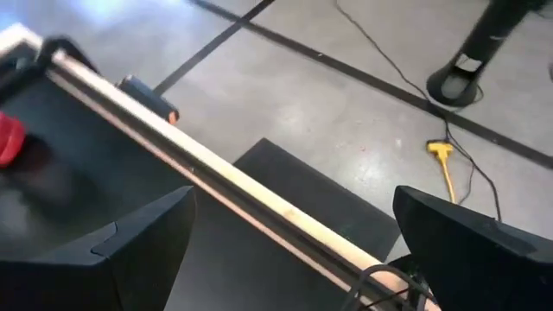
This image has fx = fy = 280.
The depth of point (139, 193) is 0.39 m.
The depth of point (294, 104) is 1.47 m.
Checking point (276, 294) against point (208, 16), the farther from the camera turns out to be point (208, 16).
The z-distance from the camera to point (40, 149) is 0.44 m.
